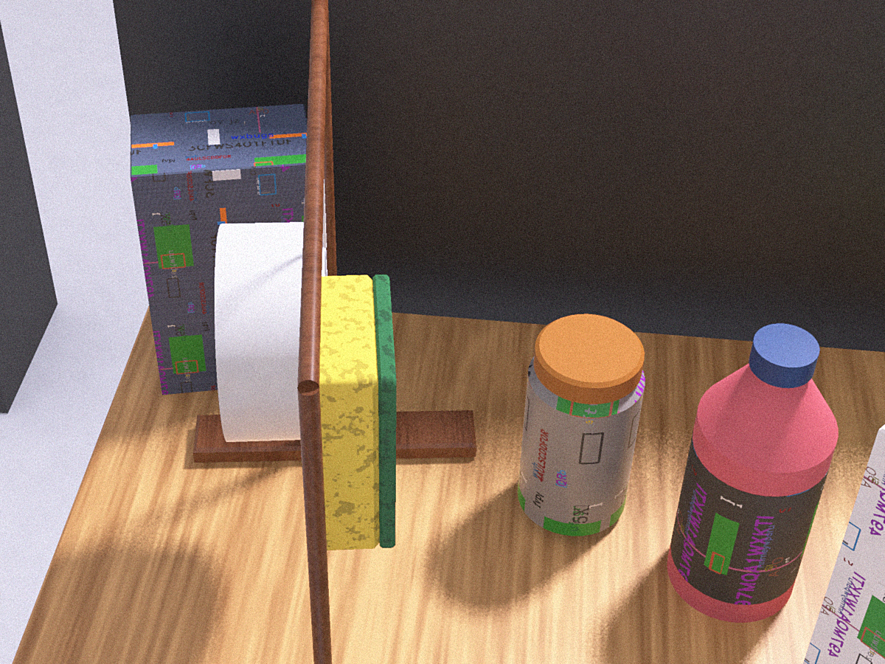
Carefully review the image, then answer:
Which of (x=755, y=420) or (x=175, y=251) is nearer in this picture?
(x=755, y=420)

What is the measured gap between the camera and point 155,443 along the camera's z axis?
0.823 m

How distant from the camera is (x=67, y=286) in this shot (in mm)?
2173

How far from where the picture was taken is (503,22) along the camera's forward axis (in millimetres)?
807

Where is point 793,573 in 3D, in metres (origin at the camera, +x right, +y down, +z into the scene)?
(0.179, 0.123, 0.728)

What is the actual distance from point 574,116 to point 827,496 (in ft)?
0.863

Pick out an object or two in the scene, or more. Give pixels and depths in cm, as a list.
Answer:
- bottle (753, 481): 67.0 cm

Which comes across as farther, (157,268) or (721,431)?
(157,268)

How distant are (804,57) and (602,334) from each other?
0.695ft

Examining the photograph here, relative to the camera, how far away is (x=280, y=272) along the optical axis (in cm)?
63.0

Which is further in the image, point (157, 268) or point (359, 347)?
point (157, 268)

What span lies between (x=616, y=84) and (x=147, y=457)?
0.344 metres

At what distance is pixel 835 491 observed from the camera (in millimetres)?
808

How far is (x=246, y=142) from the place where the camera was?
0.772 m

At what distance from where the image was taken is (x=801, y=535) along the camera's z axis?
2.312 ft

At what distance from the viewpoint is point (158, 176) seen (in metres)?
0.749

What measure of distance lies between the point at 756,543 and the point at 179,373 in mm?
350

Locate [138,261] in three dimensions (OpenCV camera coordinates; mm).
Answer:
(-473, -109, 2222)
